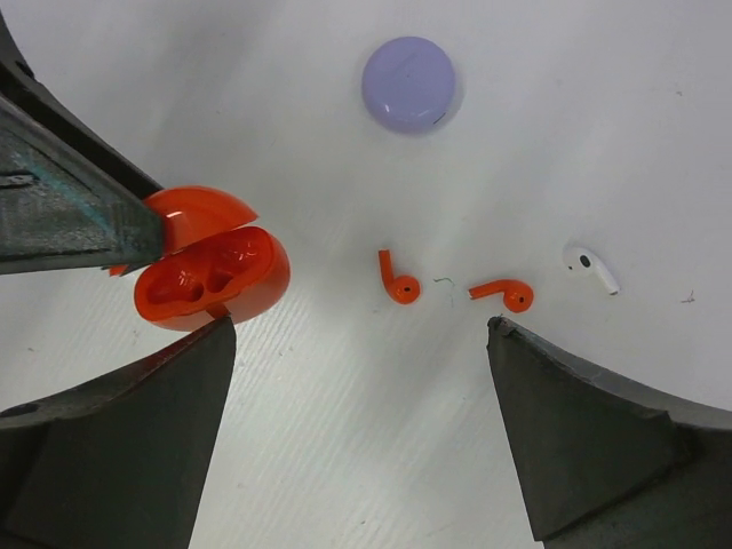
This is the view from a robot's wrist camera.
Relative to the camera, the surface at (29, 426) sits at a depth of 6.1 cm.
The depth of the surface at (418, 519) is 23.4 cm.
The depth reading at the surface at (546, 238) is 23.4 cm.
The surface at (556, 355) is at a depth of 10.7 cm.
